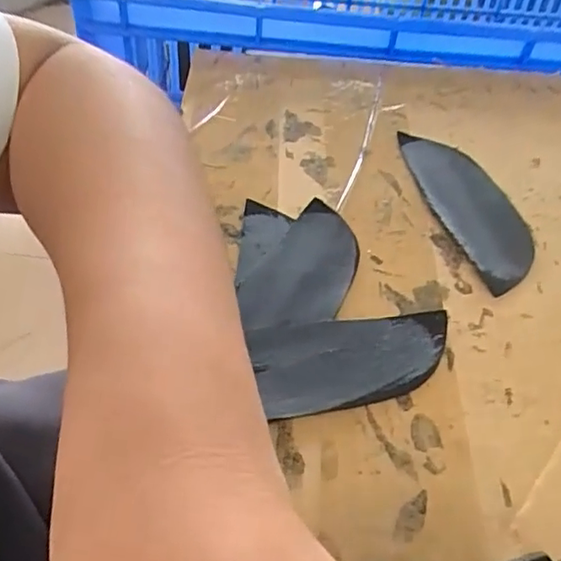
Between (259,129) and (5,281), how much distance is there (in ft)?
3.836

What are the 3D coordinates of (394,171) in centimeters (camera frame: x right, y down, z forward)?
(7.2, -6.9, 37.3)

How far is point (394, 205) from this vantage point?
1.139ft

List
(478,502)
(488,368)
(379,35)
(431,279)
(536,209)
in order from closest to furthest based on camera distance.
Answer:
(478,502) → (488,368) → (431,279) → (536,209) → (379,35)

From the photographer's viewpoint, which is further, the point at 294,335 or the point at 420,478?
the point at 294,335

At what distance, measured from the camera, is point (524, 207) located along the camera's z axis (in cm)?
35.2

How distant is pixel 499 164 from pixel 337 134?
108 millimetres

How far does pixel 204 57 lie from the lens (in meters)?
0.484

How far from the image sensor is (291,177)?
363 mm

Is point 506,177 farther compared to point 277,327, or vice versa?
point 506,177

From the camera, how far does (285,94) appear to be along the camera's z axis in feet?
1.428

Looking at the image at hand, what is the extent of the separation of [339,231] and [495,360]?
0.356 feet

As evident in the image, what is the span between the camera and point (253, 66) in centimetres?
46.5

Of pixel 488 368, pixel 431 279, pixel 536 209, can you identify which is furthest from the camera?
pixel 536 209

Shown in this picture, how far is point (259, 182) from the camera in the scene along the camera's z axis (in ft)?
1.164

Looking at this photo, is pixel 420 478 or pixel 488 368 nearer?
pixel 420 478

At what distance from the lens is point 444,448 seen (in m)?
0.241

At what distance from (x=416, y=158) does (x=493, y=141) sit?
0.063 meters

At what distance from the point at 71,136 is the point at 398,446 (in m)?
0.178

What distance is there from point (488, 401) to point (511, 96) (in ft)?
0.925

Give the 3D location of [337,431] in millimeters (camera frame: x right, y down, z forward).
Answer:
(23, 62, 242)

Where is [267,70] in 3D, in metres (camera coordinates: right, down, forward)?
(-0.010, -0.164, 0.462)

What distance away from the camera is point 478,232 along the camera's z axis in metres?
0.335
